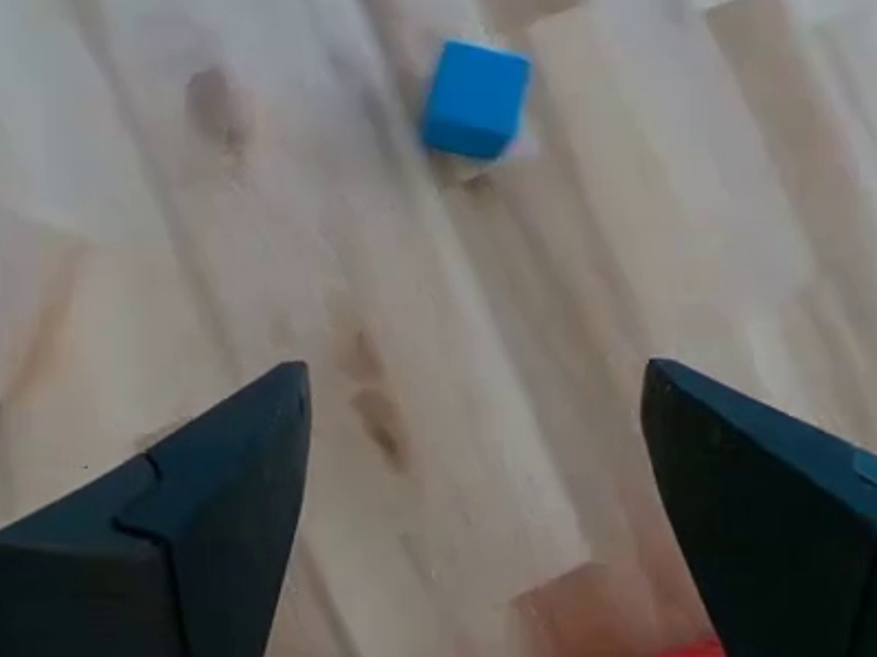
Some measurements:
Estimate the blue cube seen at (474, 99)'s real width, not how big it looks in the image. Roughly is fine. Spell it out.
Thirty-two millimetres.
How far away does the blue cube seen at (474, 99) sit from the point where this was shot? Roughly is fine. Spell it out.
Two hundred forty-three millimetres.
